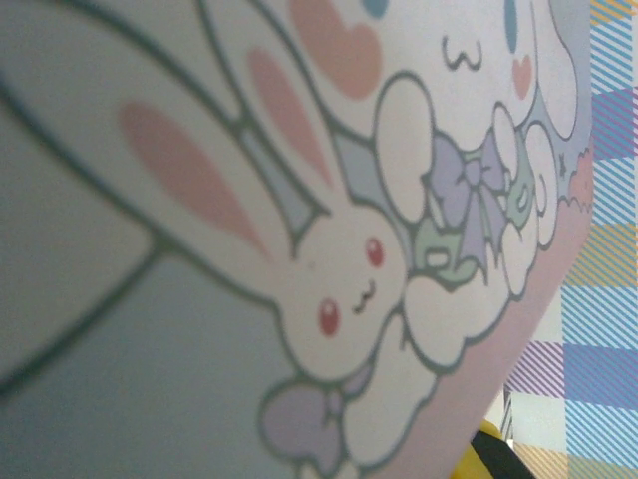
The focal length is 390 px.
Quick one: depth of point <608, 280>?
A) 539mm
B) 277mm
A
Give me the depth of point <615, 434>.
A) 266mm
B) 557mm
B
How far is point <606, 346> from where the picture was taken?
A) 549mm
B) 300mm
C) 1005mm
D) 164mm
A
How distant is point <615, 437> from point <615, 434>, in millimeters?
5mm
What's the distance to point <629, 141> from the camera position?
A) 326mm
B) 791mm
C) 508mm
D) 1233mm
C
